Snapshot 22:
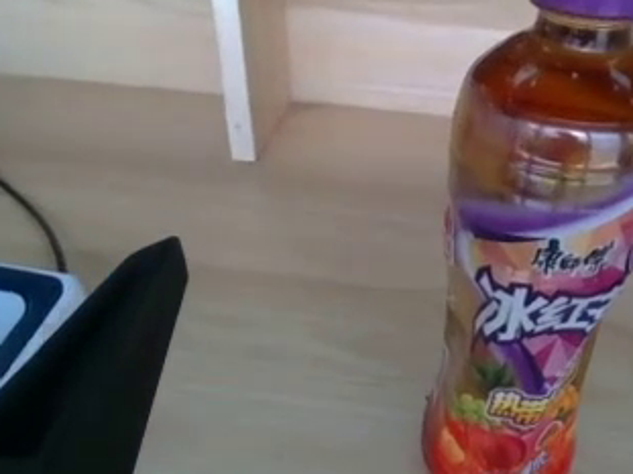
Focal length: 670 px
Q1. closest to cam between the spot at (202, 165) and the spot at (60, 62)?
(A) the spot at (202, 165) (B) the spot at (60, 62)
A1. A

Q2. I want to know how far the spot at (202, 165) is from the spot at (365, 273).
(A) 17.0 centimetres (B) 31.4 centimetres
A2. A

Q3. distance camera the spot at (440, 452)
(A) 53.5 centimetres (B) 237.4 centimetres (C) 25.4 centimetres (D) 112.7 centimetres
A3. C

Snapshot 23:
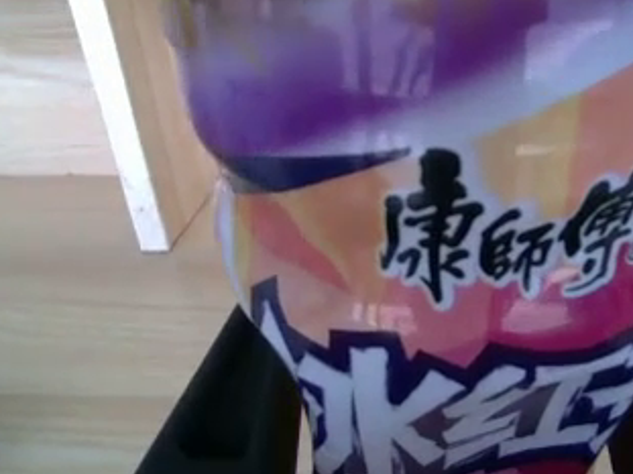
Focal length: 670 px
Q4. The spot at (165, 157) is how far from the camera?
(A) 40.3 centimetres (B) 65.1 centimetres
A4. A

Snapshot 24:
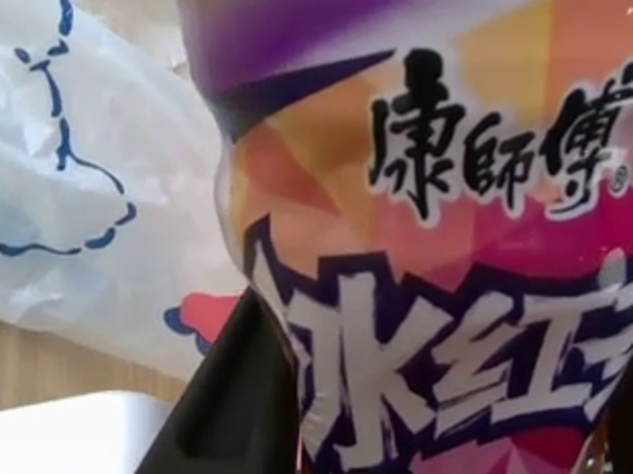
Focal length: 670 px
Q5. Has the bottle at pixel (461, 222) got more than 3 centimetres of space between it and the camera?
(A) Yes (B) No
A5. A

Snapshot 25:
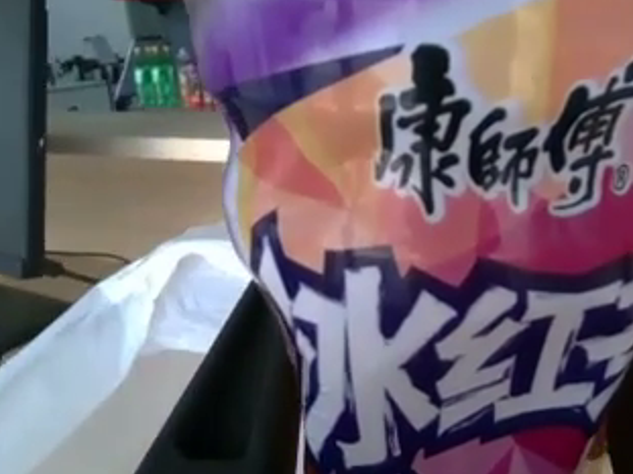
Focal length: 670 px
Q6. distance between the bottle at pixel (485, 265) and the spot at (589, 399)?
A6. 2.4 centimetres.

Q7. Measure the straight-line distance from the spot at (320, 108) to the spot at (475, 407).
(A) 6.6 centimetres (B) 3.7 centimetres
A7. B

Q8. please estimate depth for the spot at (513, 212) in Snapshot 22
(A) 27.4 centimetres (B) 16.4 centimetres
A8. B

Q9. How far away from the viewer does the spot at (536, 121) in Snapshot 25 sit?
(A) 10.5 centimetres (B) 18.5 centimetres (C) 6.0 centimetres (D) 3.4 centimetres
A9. C

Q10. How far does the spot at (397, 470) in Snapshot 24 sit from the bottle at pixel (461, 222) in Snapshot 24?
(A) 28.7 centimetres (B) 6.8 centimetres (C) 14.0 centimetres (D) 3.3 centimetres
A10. D

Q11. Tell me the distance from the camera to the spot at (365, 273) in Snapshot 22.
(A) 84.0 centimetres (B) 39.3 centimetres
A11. B

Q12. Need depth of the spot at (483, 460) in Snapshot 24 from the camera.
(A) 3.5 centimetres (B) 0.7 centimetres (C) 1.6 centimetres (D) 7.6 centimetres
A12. D

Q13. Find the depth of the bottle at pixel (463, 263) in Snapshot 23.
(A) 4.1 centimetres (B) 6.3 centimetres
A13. B

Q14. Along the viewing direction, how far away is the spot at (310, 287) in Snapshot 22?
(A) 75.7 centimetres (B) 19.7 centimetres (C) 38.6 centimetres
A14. C

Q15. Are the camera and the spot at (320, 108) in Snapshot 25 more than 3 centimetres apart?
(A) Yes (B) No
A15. A

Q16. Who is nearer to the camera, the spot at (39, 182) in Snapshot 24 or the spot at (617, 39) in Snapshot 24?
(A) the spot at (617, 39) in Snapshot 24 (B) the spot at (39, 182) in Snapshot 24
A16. A

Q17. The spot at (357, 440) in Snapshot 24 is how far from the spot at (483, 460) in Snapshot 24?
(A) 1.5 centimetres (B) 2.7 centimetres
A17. A

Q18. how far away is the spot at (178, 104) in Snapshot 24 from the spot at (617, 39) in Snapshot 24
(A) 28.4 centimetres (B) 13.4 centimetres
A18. B

